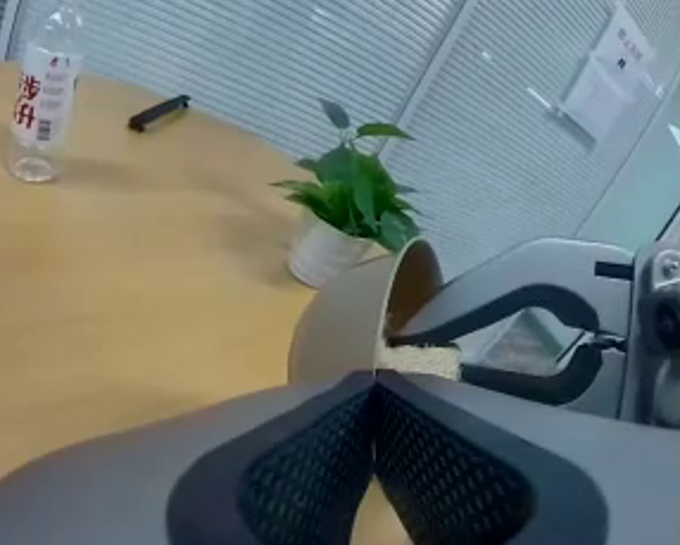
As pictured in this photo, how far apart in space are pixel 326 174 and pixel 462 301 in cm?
29.5

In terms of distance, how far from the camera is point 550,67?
0.912m

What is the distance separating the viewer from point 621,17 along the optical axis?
2.713 feet

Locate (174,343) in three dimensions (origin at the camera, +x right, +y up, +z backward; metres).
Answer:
(-0.146, -0.067, -0.314)

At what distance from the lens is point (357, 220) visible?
0.407m

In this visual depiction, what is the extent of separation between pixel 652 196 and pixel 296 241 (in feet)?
5.866

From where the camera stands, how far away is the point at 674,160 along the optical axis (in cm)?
123.9

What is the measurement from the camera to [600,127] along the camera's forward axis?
41.90 inches

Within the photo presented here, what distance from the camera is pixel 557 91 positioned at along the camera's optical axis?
96.3 centimetres

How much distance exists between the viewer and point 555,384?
0.138 metres

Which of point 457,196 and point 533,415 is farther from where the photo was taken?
point 457,196

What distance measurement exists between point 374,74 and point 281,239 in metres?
0.608

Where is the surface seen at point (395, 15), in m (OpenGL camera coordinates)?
(0.140, 0.666, -0.773)

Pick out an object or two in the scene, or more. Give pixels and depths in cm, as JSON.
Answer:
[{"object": "small black pen", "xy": [155, 115], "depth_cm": 59.5}]

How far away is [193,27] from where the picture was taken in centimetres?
70.7

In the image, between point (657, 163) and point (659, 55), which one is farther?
point (657, 163)

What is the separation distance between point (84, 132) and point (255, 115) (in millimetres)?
467

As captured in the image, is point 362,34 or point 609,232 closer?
point 362,34
